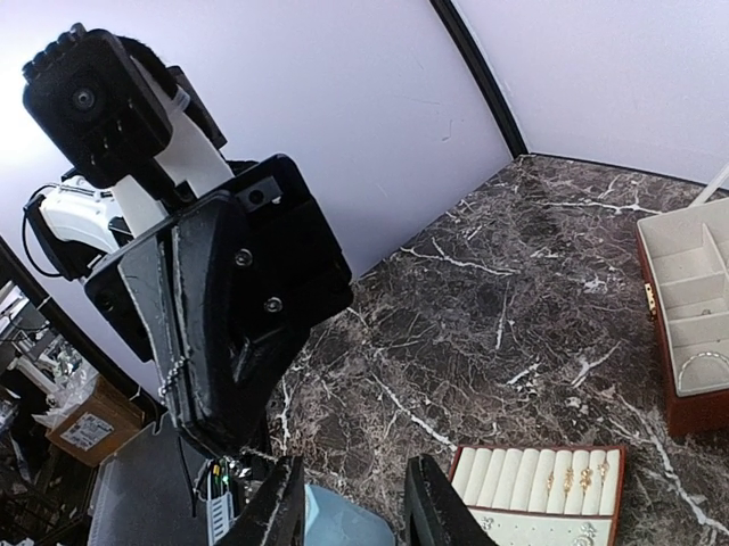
### does the surface at 591,423 sit further than 15cm away from the lens
yes

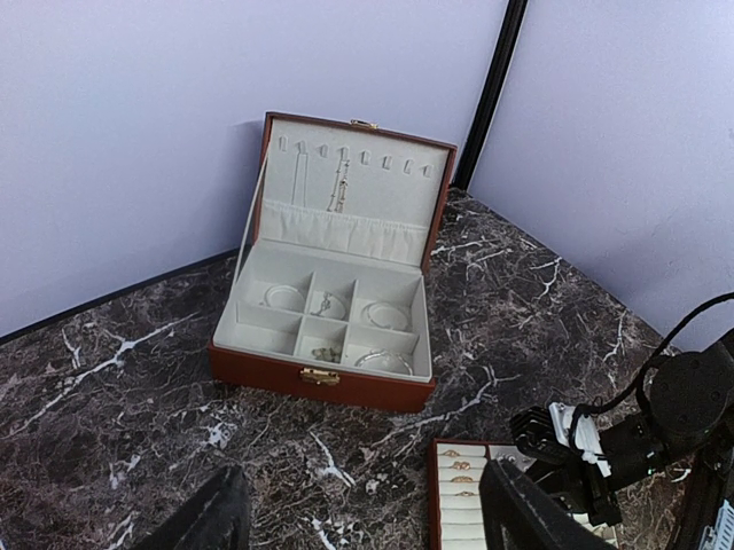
### does the open brown box at 320,382 sit further than 20cm away from the lens
yes

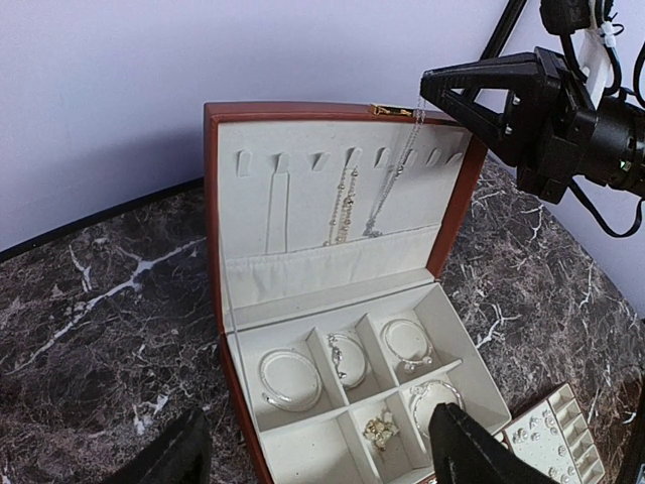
### does the surface at 71,184 sit further than 20cm away from the lens
yes

